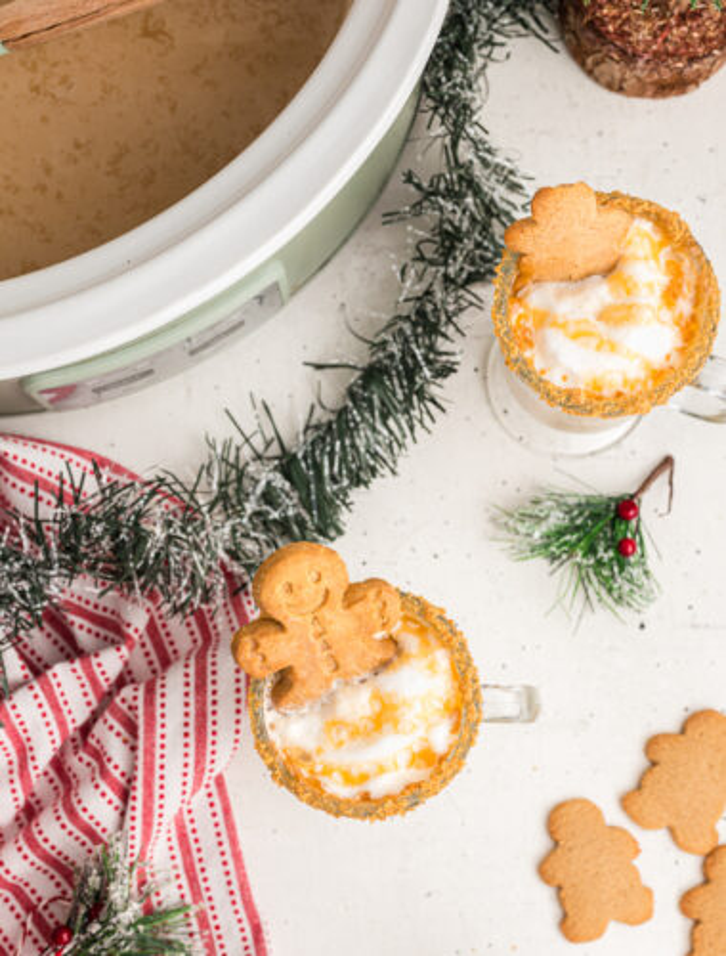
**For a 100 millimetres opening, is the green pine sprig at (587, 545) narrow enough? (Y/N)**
Y

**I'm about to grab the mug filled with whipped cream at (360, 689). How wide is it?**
78 millimetres

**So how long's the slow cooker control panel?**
94 millimetres

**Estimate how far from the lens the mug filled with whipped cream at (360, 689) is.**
594 millimetres

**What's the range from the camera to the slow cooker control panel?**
613 millimetres

